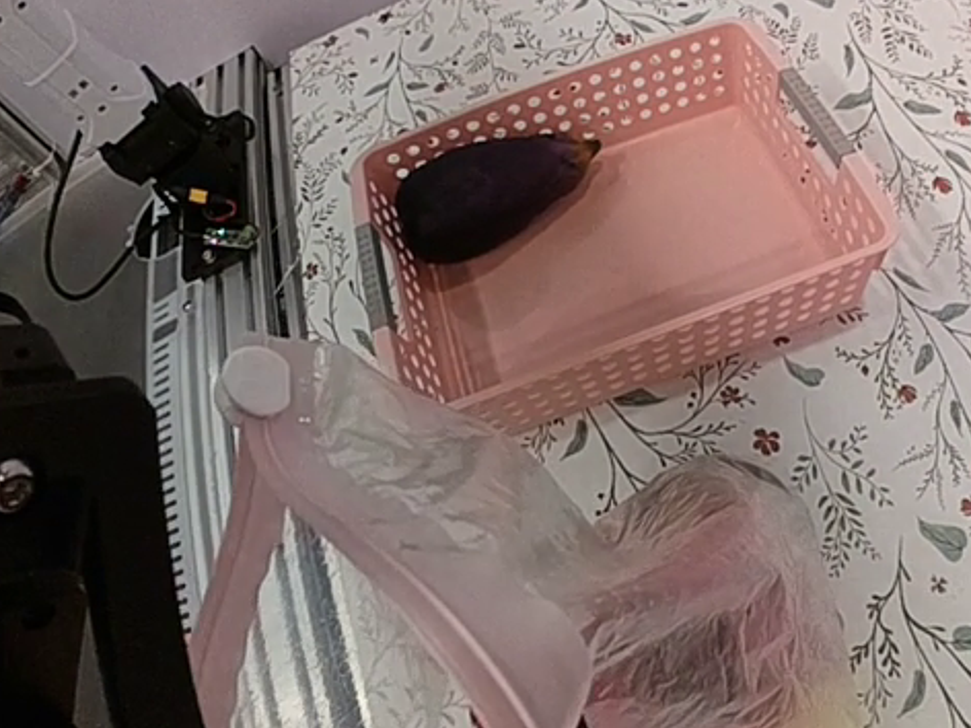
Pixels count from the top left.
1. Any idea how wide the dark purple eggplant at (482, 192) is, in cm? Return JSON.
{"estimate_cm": 6.8}
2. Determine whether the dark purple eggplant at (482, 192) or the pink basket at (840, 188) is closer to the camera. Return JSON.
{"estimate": "pink basket"}
